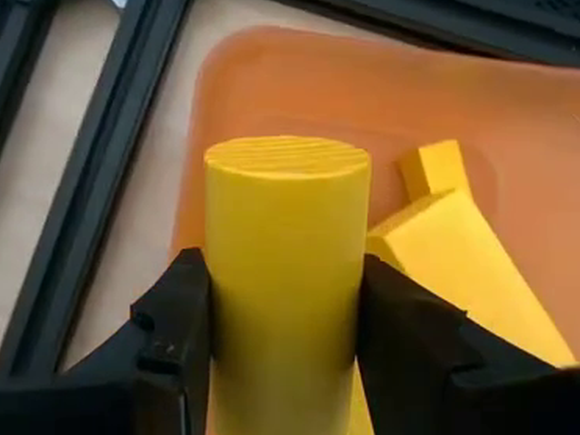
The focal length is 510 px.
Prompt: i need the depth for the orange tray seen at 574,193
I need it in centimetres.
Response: 21.7 cm

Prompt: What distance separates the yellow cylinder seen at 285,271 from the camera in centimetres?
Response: 8.2 cm

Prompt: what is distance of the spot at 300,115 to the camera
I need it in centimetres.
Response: 19.8 cm

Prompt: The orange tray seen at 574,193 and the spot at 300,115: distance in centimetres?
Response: 11.6 cm

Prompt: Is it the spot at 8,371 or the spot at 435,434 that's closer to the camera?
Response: the spot at 435,434

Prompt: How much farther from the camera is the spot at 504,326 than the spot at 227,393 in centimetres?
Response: 6.0 cm

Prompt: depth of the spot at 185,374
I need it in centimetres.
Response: 6.7 cm

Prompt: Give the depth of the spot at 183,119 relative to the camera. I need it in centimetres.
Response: 20.6 cm

